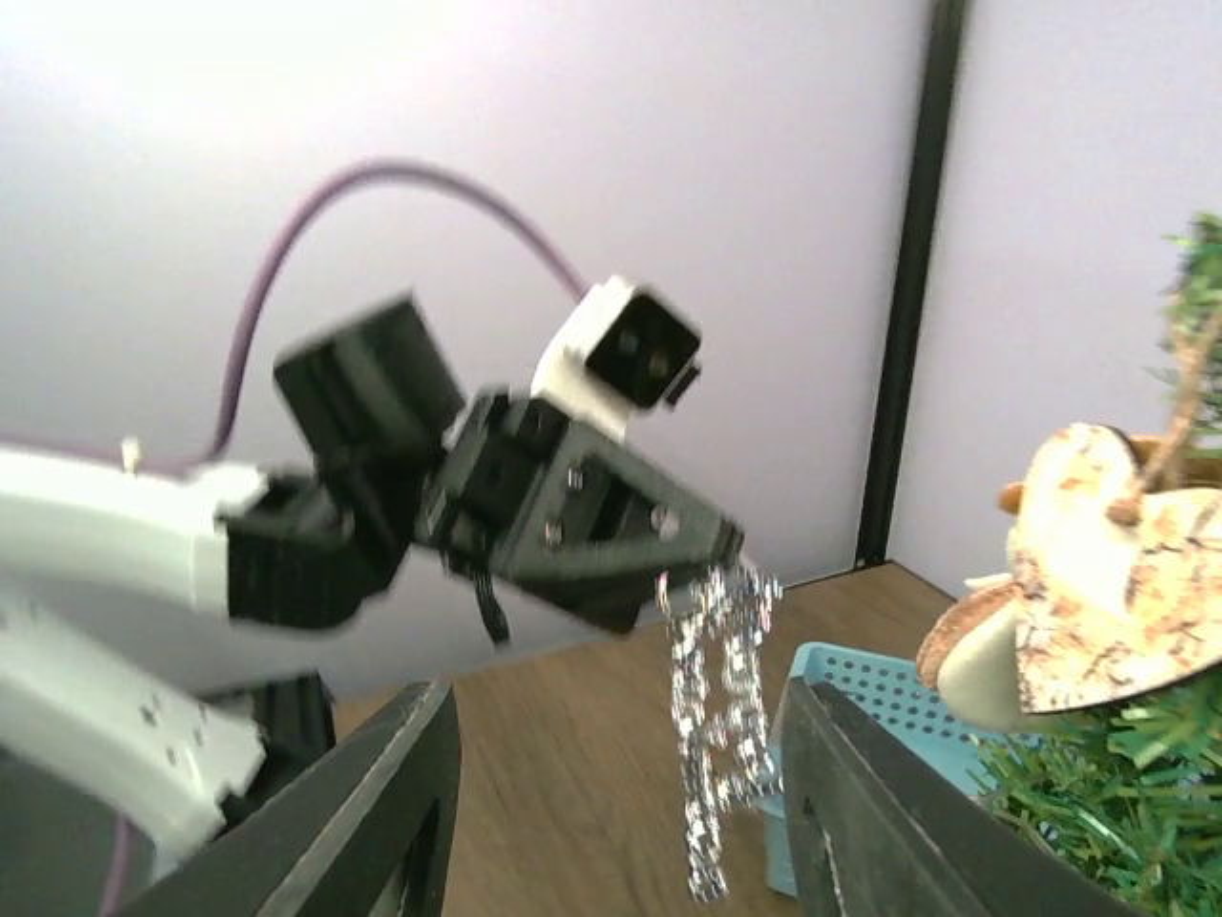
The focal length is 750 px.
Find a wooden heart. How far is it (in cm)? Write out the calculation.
Location: (1121, 600)
Opposite edges: (1116, 432), (1116, 700)
Size in the image = 700 - 432 = 268 px
Physical size: about 6.6 cm
Depth = focal length * physical size / size in the image = 750 * 6.6 / 268 = 18.5 cm
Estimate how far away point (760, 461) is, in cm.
92.6
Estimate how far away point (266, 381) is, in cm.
65.7
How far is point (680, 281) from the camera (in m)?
0.795
